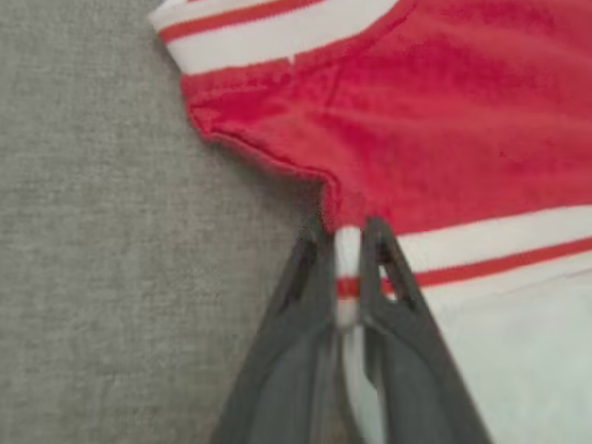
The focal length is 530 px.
Along the camera's viewing axis, the spot at pixel [228, 146] is 12.3 centimeters out.
From the spot at pixel [5, 191] to the spot at pixel [109, 356] it is 4.1 centimeters.
The range from the camera to the spot at pixel [237, 333] is 10.5 centimeters.
Seen from the camera, the spot at pixel [109, 356] lies at a depth of 10.0 centimeters.
The camera sees the spot at pixel [92, 256] at a depth of 10.8 centimeters.
In the comparison between the spot at pixel [40, 15] and the spot at pixel [5, 191], the closer to the camera is the spot at pixel [5, 191].
The distance from the camera to the spot at pixel [459, 268] is 11.4 centimeters.
